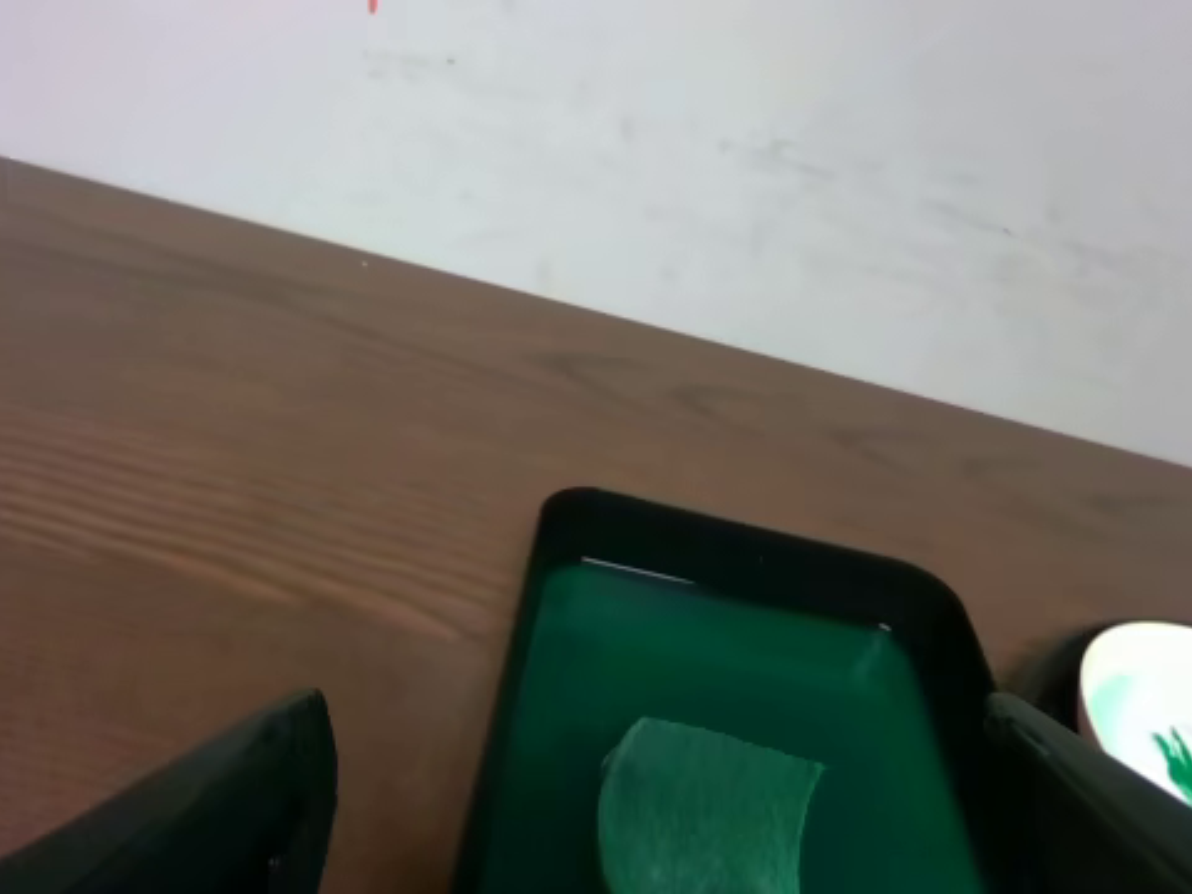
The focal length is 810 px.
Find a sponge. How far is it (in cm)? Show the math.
Position in the image: (706, 808)
Edges: (599, 800), (802, 833)
Size in pixels = sqrt((802 - 599)**2 + (833 - 800)**2) = 206 px
True size ~ 6.3 cm
Depth = focal length * true size / size in pixels = 810 * 6.3 / 206 = 24.8 cm
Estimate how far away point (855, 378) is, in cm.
62.7
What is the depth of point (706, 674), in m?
0.328
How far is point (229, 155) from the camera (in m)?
0.554
